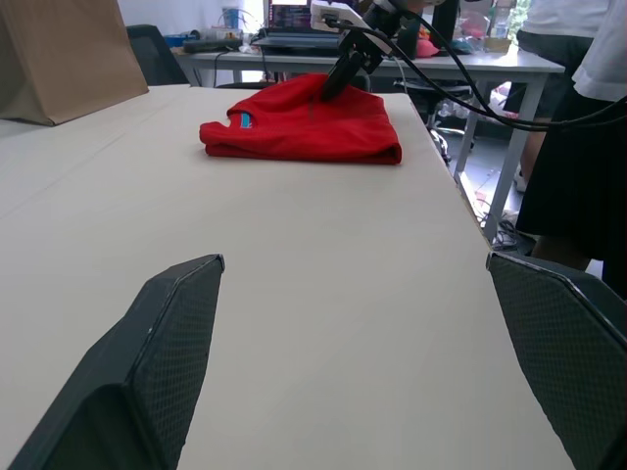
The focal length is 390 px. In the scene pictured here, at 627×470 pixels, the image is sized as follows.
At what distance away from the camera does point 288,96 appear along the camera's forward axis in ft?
1.738

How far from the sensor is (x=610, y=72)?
53.2 centimetres

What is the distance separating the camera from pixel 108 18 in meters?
0.576

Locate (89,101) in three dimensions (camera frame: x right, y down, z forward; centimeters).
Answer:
(-34.7, -20.6, 59.3)

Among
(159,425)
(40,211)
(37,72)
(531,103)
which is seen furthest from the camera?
(531,103)

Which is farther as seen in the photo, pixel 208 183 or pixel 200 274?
pixel 208 183

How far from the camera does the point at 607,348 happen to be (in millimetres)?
61

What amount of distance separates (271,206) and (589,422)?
0.299 meters

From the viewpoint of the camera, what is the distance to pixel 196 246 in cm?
28.8

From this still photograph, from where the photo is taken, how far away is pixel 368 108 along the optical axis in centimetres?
52.1

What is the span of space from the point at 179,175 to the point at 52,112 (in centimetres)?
28.4

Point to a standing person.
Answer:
[578,133]

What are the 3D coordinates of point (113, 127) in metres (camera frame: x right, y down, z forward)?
(-0.290, -0.154, 0.555)

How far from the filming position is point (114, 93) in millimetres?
643

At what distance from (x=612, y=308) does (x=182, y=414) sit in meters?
0.078

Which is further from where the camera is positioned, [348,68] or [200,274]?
[348,68]

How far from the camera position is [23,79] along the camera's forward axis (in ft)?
1.668
